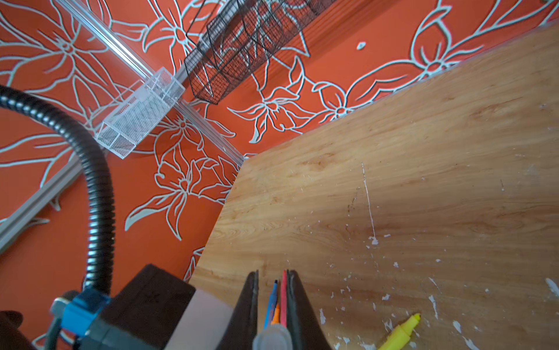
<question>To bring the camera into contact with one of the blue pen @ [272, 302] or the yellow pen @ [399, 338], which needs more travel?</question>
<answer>the blue pen</answer>
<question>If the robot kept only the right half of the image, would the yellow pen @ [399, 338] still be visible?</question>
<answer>yes</answer>
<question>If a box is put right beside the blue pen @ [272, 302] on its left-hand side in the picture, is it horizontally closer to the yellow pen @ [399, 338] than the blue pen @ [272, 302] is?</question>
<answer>no</answer>
